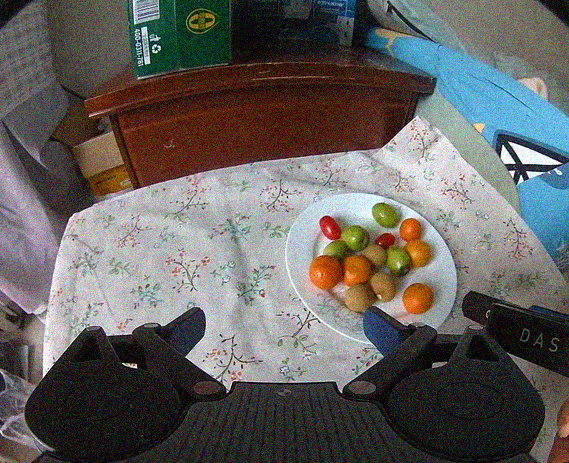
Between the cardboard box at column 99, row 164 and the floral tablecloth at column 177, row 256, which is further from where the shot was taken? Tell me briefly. The cardboard box is the farther one.
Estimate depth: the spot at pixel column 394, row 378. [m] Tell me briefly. That's 0.062 metres.
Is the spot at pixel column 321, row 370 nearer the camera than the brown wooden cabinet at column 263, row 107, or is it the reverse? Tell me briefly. Going with the spot at pixel column 321, row 370.
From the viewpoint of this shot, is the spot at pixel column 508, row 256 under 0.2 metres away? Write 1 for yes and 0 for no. 0
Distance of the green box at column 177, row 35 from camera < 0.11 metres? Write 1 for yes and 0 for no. 0
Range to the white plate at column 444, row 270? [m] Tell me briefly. About 0.278 metres.
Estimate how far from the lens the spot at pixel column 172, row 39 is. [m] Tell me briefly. Looks like 0.202 metres.
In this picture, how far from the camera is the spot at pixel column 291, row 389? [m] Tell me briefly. Maybe 0.061 metres.
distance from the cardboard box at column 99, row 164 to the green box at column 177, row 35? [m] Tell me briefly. Best guess: 0.320 metres.
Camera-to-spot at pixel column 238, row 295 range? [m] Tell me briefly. 0.264 metres, roughly.
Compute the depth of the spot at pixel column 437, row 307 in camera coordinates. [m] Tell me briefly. Close to 0.248 metres.
